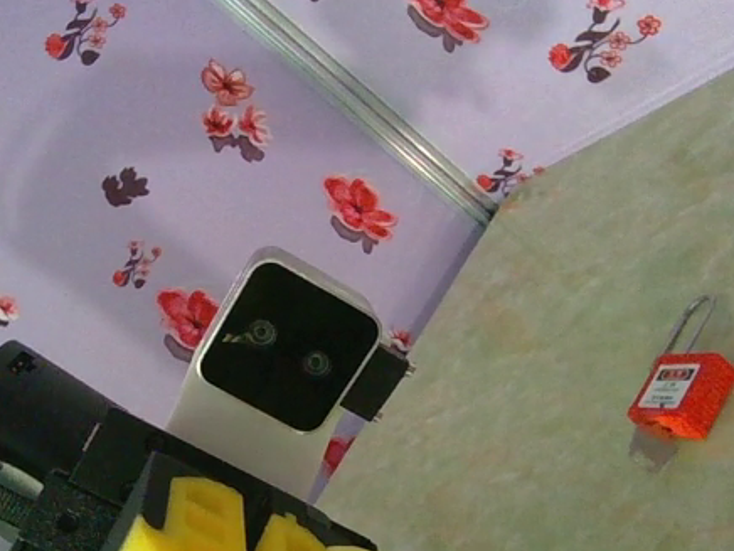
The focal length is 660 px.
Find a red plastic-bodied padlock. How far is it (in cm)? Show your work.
Pixel: (682, 398)
Opposite edges: (661, 353), (729, 390)
Size in the image = √((729 - 661)² + (390 - 353)²) = 77 px
Actual size ≈ 4.1 cm
Depth = focal length · actual size / size in the image = 660 · 4.1 / 77 = 35.1 cm
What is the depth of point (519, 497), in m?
0.444
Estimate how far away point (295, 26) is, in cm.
87.5
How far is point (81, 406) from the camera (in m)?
0.254
